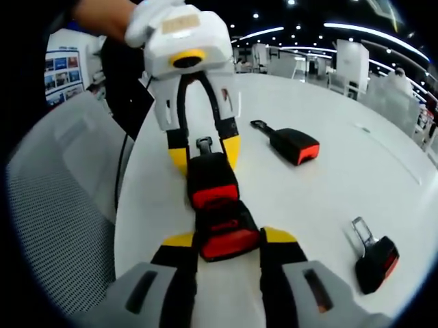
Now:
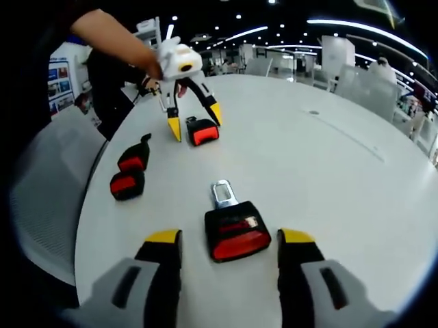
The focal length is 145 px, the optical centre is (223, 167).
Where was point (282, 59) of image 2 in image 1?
[295, 61]
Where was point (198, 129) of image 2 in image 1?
[303, 144]
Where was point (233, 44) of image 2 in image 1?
[247, 43]
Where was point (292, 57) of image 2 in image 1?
[304, 59]
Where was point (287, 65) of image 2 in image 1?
[299, 67]
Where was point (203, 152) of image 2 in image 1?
[308, 174]
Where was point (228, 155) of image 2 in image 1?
[335, 180]
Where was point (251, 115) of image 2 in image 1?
[321, 127]
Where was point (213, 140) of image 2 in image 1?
[308, 157]
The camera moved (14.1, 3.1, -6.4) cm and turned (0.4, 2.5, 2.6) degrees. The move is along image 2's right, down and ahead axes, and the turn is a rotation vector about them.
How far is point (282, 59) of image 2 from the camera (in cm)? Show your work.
In image 1: (295, 61)
Lens distortion: too large to triangulate
Estimated depth ≈ 427.5 cm
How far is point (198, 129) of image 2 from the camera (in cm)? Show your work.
In image 1: (303, 144)
Lens distortion: too large to triangulate
Estimated depth ≈ 24.0 cm
